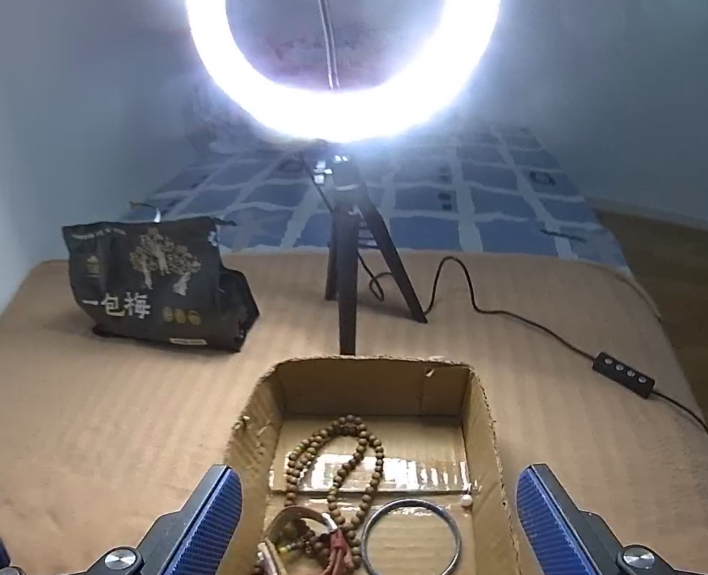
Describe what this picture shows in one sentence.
A lit ring light on a black tripod stands on a bed behind an open cardboard box holding a beaded string and a ring-shaped item, with a dark printed bag to the left and two blue-padded gripper fingers in front.
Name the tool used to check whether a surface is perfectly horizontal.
A spirit level is used to check that a surface is horizontal.
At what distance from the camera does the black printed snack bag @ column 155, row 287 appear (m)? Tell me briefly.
0.448m.
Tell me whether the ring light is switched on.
Yes, the ring light is glowing brightly.
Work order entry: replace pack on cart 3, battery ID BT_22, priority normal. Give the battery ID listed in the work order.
The battery ID is BT_22.
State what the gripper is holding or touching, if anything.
The gripper is open and holds nothing between its fingers.
